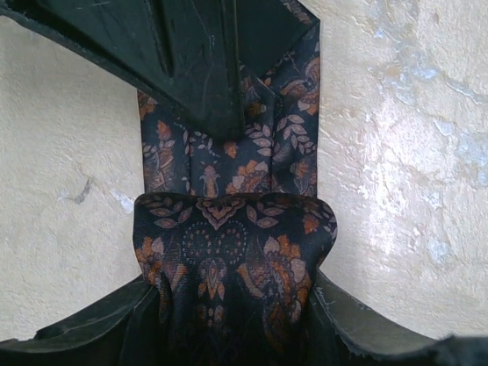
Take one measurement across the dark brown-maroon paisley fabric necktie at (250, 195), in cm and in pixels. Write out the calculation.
True size: about 6.0 cm
Edges: (140, 197), (315, 195)
Size in the image = sqrt((315 - 140)^2 + (197 - 195)^2) = 175 px
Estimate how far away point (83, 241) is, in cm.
15.5
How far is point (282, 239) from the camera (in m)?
0.117
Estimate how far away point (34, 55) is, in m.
0.163
